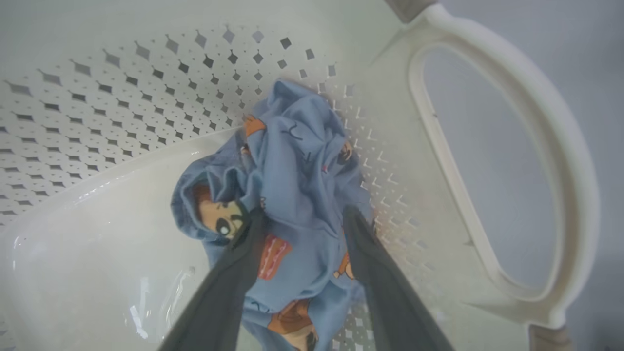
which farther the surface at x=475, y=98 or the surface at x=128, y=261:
The surface at x=475, y=98
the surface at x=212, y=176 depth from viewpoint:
4.6 inches
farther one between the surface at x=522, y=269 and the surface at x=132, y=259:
The surface at x=522, y=269
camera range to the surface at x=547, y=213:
10.1 inches
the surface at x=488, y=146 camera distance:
9.6 inches
